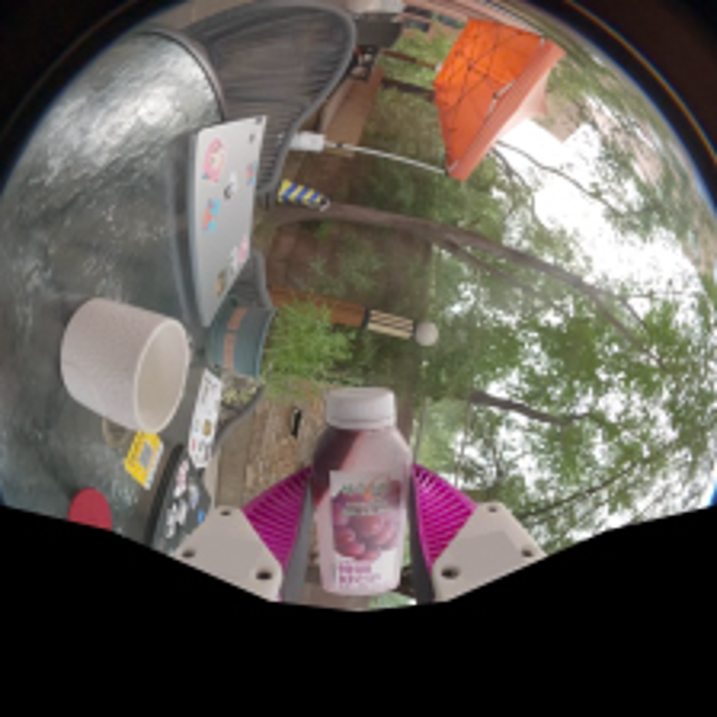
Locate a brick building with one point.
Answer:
[347, 251]

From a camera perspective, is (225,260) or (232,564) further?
(225,260)

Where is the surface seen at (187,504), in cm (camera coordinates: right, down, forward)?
(-33.4, 28.4, 40.4)

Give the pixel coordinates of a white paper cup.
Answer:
(126, 360)

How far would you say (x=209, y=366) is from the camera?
518 millimetres

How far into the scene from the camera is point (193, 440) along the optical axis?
18.65 inches

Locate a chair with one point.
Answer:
(292, 72)

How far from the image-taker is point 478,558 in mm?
63

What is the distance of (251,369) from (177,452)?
0.692 ft

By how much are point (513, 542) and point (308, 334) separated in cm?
49.9

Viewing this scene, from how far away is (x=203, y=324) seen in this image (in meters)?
0.415

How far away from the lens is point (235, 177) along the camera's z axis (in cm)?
33.2

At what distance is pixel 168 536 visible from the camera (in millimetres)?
307

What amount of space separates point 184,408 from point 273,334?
0.220 m

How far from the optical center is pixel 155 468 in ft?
1.049

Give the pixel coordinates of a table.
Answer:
(91, 235)

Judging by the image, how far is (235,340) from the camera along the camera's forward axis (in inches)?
18.94

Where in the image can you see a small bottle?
[360,494]

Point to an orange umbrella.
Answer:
[497,88]

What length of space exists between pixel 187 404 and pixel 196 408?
49 millimetres

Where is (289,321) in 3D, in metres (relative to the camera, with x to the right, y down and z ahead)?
(-0.135, -0.067, 0.521)
